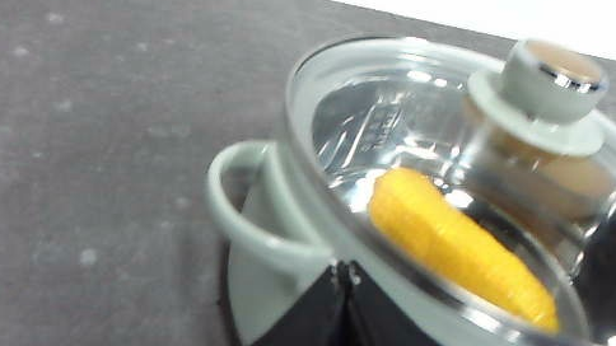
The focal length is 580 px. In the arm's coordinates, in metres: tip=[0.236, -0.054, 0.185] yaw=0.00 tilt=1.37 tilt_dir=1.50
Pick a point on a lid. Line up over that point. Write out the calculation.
Lid: at (511, 138)
Spot straight below the gripper: below the image
Offset right in the image ≈ 0.083 m
Offset up in the image ≈ 0.129 m
Image right, in the arm's axes = (cos(yaw), sin(yaw)) = (cos(0.00), sin(0.00)) = (1.000, 0.000)
Image up, in the arm's axes = (-sin(yaw), cos(yaw)) = (0.000, 1.000)
Move = offset right * image right + offset up * image up = 0.083 * (1.000, 0.000) + 0.129 * (0.000, 1.000) = (0.083, 0.129) m
Goal = tip + move = (0.236, -0.054) + (0.083, 0.129) = (0.319, 0.075) m
Distance to move = sqrt(0.083^2 + 0.129^2) = 0.153 m
Lined up before the move (within 0.02 m)? 0.153 >= 0.02, so no
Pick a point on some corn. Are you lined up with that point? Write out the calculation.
Corn: at (409, 210)
Spot straight below the gripper: below the image
Offset right in the image ≈ 0.069 m
Offset up in the image ≈ 0.170 m
Image right, in the arm's axes = (cos(yaw), sin(yaw)) = (cos(0.00), sin(0.00)) = (1.000, 0.000)
Image up, in the arm's axes = (-sin(yaw), cos(yaw)) = (0.000, 1.000)
Move = offset right * image right + offset up * image up = 0.069 * (1.000, 0.000) + 0.170 * (0.000, 1.000) = (0.069, 0.170) m
Goal = tip + move = (0.236, -0.054) + (0.069, 0.170) = (0.305, 0.116) m
Distance to move = sqrt(0.069^2 + 0.170^2) = 0.183 m
Lined up (within 0.02 m)? 0.183 >= 0.02, so no
